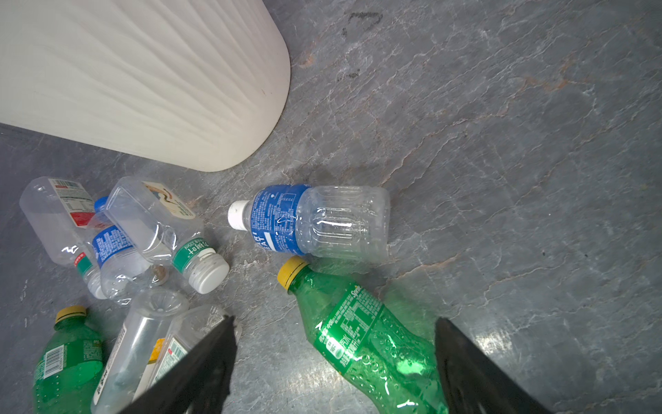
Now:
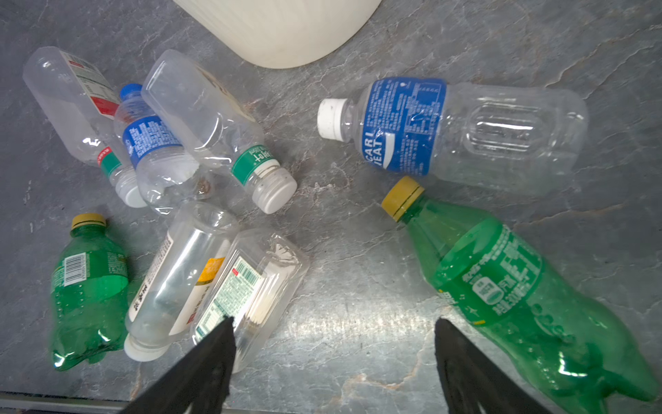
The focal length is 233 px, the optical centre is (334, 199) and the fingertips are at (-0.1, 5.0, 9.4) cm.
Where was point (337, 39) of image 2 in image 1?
[250, 149]
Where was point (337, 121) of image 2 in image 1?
[240, 219]
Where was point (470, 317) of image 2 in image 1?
[335, 368]
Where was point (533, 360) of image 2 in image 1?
[377, 398]
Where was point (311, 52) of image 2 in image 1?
[232, 160]
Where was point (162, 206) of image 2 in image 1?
[122, 298]
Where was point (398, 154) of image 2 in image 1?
[276, 245]
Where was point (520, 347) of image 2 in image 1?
[366, 390]
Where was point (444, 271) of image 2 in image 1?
[312, 334]
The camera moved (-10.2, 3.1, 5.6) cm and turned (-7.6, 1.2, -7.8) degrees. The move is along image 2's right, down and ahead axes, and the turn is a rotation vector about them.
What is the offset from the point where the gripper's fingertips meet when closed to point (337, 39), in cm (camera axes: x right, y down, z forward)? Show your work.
In image 1: (250, 149)
Lens distortion: small
Without the rotation = (250, 149) rotated by (7.6, -1.2, 7.8) degrees = (251, 103)
Parallax in x = 251 − 337 = -86 px
Pixels from centre = 251 − 334 = -83 px
Depth = (focal length × move right − pixels from centre × move ahead) ÷ parallax = (233 × (-10.2) − (-83) × 5.6) ÷ (-86) = (-2376.6 − (-464.8)) ÷ (-86) = -1911.8 ÷ (-86) = 22.2 cm
Right of the camera ≈ 0.3 cm
Down from the camera ≈ -14.3 cm
Offset = (right, down, depth) − fingertips = (0.3, -14.3, 22.2) − (-0.1, 5.0, 9.4) = (0.4, -19.3, 12.8) cm
Between the fingers? no
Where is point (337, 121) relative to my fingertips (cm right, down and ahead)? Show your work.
In image 1: (240, 219)
Lens distortion: small
Without the rotation = (240, 219) rotated by (7.6, -1.2, 7.8) degrees = (234, 175)
Parallax in x = 234 − 337 = -103 px
Pixels from centre = 234 − 334 = -100 px
Depth = (focal length × move right − pixels from centre × move ahead) ÷ parallax = (233 × (-10.2) − (-100) × 5.6) ÷ (-103) = (-2376.6 − (-560)) ÷ (-103) = -1816.6 ÷ (-103) = 17.6 cm
Right of the camera ≈ 0.2 cm
Down from the camera ≈ -5.6 cm
Offset = (right, down, depth) − fingertips = (0.2, -5.6, 17.6) − (-0.1, 5.0, 9.4) = (0.3, -10.6, 8.2) cm
Between the fingers? no
